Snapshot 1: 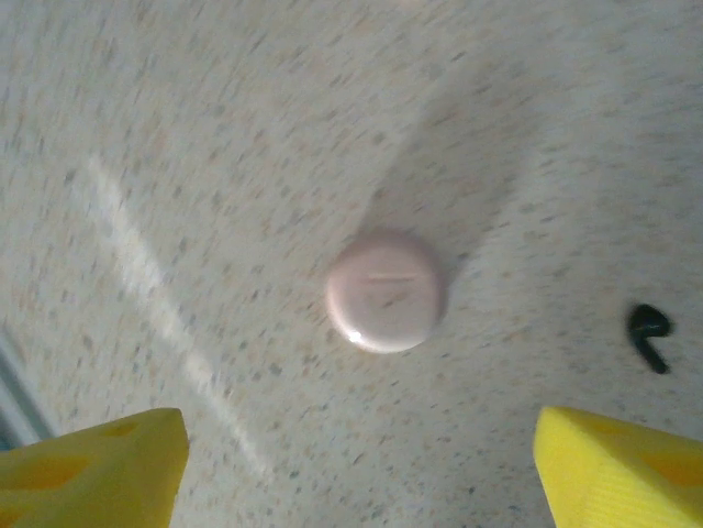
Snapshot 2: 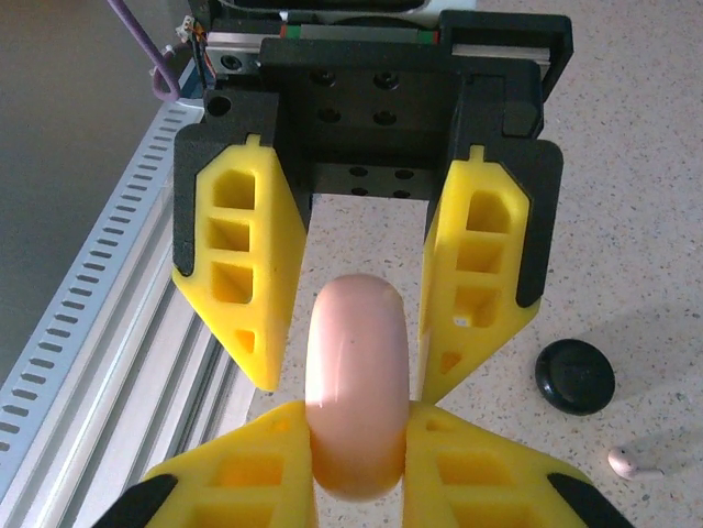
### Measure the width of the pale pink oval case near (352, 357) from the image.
A gripper closing on the pale pink oval case near (352, 357) needs an opening of about 20 mm.

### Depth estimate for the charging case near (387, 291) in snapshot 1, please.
Judging by eye, the charging case near (387, 291) in snapshot 1 is 184 mm from the camera.

